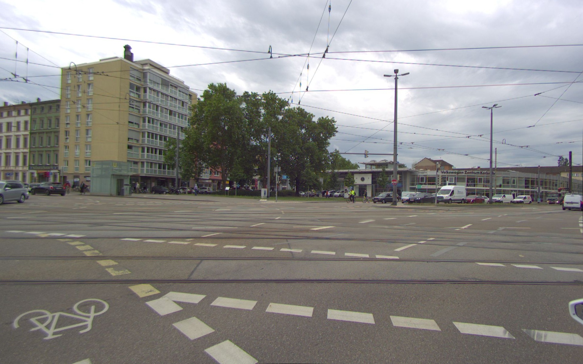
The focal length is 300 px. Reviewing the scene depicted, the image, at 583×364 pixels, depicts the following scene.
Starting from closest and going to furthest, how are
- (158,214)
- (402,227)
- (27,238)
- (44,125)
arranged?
(27,238) < (402,227) < (158,214) < (44,125)

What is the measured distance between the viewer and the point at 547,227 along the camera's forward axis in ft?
39.9

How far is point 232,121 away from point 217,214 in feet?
127

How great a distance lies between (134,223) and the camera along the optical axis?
404 inches

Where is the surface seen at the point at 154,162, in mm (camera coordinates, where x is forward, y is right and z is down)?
(58143, -27153, -4023)

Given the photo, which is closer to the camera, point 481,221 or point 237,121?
point 481,221

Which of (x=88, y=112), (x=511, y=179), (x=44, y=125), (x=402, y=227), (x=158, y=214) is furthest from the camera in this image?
(x=511, y=179)

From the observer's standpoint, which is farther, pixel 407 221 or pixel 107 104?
pixel 107 104

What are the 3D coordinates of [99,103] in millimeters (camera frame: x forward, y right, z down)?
(53417, -34691, -13818)

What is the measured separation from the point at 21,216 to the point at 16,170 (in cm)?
6871

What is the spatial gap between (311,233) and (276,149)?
176 ft

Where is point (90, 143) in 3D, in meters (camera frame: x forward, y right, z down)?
(54.13, -36.70, -7.19)

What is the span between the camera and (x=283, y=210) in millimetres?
18142

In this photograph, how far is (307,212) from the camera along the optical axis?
16.5 metres

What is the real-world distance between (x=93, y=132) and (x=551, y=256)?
63.9 m

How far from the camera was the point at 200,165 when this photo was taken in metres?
58.9

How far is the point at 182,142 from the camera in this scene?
5721cm

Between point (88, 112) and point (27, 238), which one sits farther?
point (88, 112)

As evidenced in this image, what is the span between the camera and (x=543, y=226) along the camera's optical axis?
12.6 m

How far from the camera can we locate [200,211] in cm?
1531

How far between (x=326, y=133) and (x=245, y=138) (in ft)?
72.3

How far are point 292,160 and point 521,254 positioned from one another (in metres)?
53.4

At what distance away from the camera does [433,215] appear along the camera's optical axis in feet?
55.7
